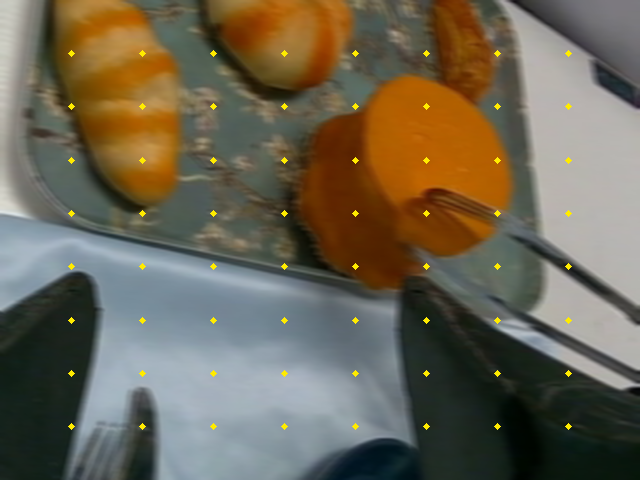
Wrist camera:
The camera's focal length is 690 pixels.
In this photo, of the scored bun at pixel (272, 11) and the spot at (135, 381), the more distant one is the scored bun at pixel (272, 11).
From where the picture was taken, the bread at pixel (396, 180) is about 38.4 cm away.
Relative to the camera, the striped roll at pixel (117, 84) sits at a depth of 33.7 cm.
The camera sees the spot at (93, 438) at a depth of 32.0 cm.
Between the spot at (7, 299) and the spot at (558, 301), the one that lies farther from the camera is the spot at (558, 301).
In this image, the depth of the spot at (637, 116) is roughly 86.5 cm.
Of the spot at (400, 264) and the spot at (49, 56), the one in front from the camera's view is the spot at (49, 56).
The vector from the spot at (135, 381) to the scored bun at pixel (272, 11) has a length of 22.8 cm.
